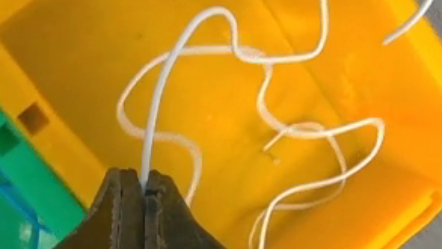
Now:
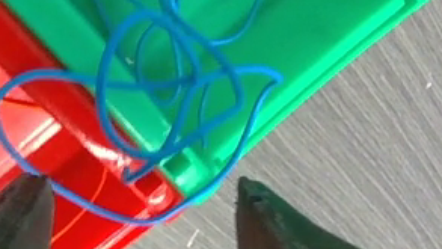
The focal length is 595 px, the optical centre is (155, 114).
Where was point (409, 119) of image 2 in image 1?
out of view
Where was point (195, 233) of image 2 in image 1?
out of view
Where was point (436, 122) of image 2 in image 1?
out of view
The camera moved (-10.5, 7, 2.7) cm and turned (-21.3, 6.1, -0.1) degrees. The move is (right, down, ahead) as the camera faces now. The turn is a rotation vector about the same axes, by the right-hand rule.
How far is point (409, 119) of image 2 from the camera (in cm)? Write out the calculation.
Match in image 1: out of view, so can't triangulate
Depth ≈ 31.0 cm
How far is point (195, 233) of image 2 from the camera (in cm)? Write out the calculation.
Match in image 1: out of view, so can't triangulate
Depth ≈ 29.2 cm
